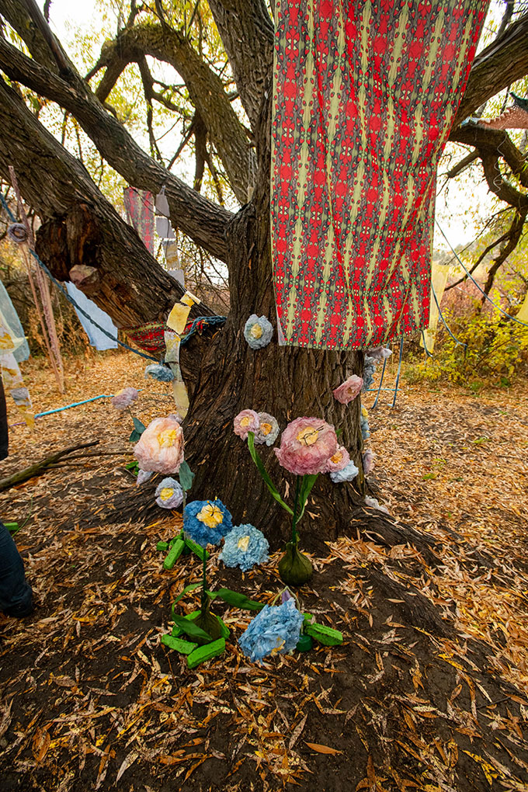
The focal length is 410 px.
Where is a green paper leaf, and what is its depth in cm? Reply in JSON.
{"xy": [265, 474], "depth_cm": 143.9}
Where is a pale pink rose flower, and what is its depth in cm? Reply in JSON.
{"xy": [307, 446], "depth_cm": 135.5}
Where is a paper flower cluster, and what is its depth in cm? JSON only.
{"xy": [272, 631], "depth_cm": 137.9}
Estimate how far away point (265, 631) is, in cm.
138.1
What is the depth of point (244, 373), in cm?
192.5
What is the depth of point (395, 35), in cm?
145.3
